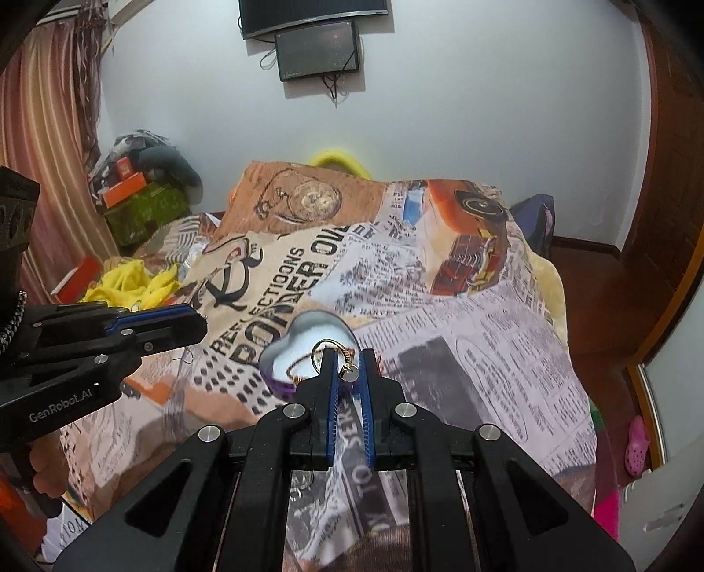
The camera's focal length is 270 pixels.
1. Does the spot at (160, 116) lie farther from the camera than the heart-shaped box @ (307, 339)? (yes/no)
yes
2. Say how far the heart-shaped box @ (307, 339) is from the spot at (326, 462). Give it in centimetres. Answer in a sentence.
The direct distance between the heart-shaped box @ (307, 339) and the spot at (326, 462) works out to 21.9cm.
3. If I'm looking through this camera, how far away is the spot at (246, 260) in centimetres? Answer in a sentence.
From the viewpoint of this photo, the spot at (246, 260) is 39.1cm away.
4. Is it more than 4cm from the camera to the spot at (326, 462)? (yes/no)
yes
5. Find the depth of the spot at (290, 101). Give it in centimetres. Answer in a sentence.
The camera's distance to the spot at (290, 101) comes out to 114.5cm.
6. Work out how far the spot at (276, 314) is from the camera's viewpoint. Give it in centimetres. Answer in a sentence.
From the viewpoint of this photo, the spot at (276, 314) is 31.3cm away.
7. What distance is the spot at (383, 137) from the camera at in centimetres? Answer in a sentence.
The distance between the lens and the spot at (383, 137) is 121.6cm.
